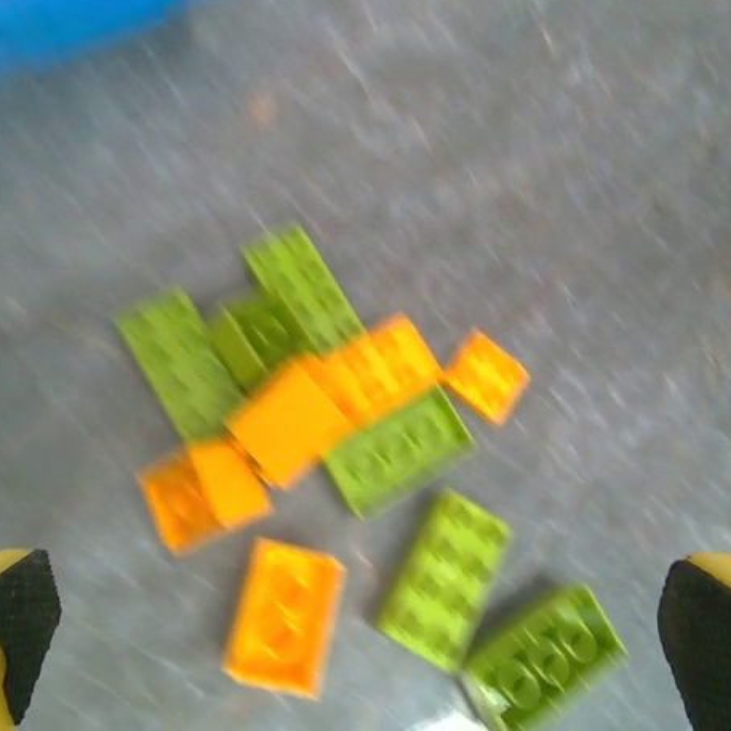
To crop the lime green brick seen at (394, 458) out of this picture while leaving the orange brick seen at (283, 631) in, which edge, right or left, should the crop come from? Answer: right
Numbering them 1 and 2 from the right in this photo, which gets number 1, the lime green brick seen at (394, 458) or the orange brick seen at (283, 631)? Answer: the lime green brick
